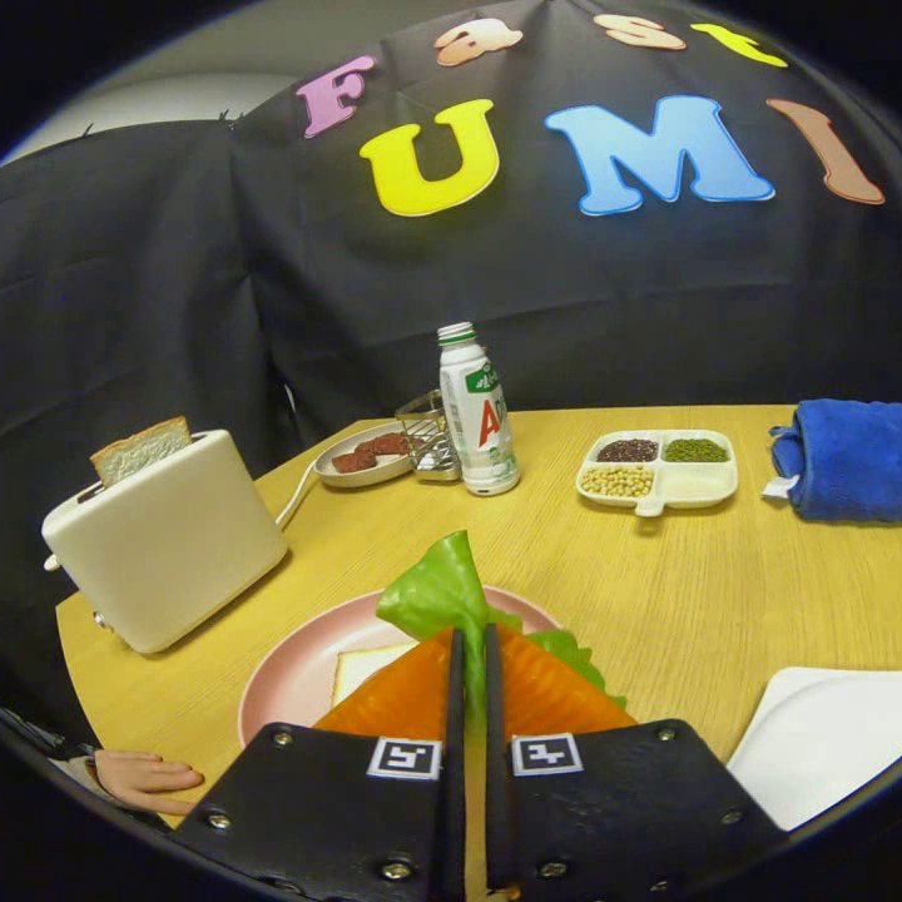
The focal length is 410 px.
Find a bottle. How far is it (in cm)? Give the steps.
Position in the image: (469, 380)
Edge pixels: (446, 415), (504, 402)
Size in the image = √((504 - 446)² + (415 - 402)²) = 59 px
Physical size ≈ 6.1 cm
Distance = focal length · physical size / size in the image = 410 · 6.1 / 59 = 42.4 cm
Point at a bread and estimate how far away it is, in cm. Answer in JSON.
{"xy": [162, 440], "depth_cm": 29.4}
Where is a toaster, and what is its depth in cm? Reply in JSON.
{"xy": [168, 540], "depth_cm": 27.2}
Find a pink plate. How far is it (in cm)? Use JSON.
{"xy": [291, 684], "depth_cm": 20.6}
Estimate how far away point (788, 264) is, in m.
0.451
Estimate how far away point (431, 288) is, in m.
0.750
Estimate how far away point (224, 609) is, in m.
0.325
